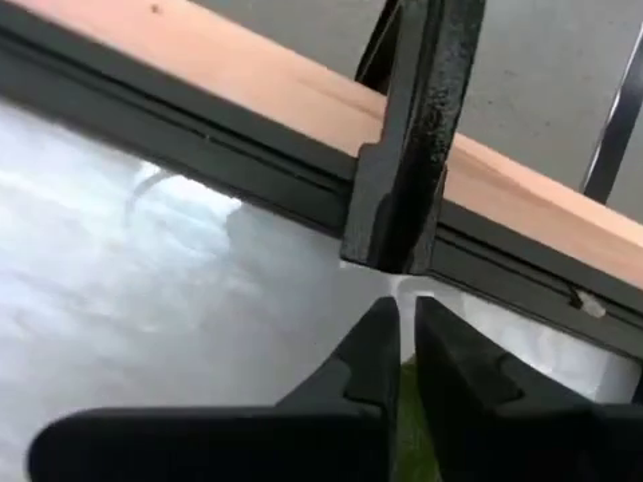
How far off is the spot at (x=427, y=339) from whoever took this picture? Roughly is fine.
8 cm.
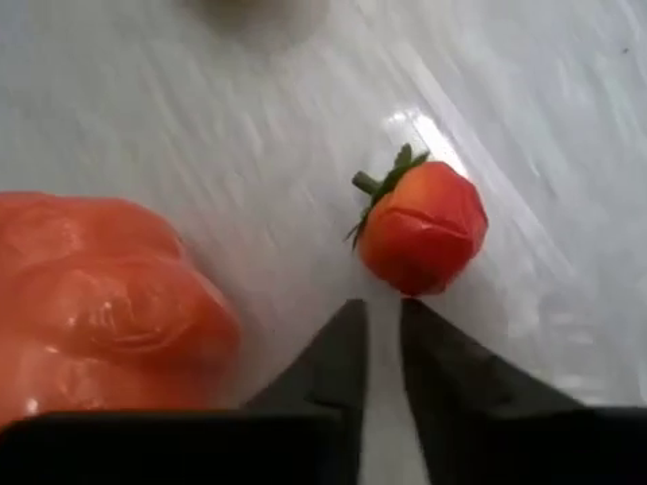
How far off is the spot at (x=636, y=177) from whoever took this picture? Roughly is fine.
11 cm.
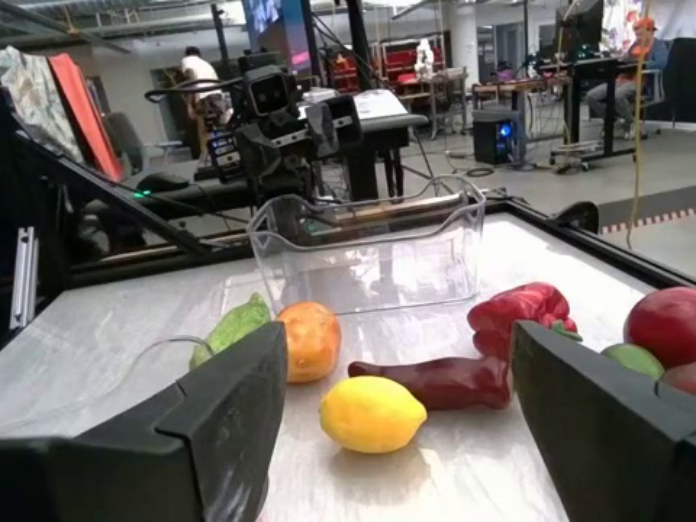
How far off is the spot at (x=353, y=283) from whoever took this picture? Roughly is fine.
52 cm.
